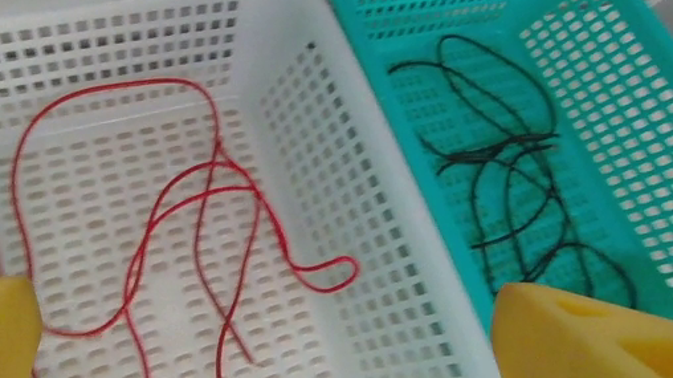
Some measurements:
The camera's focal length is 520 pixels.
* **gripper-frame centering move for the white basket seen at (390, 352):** 3 inches to the right, 7 inches down
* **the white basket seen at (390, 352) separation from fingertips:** 9 inches
